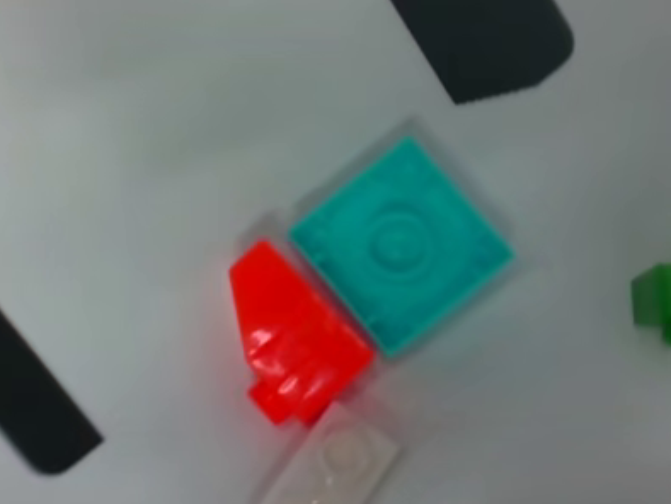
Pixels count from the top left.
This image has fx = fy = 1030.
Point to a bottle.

No bottle in view

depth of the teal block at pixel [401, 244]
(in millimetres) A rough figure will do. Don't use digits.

Two hundred four millimetres

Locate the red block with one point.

[297, 343]

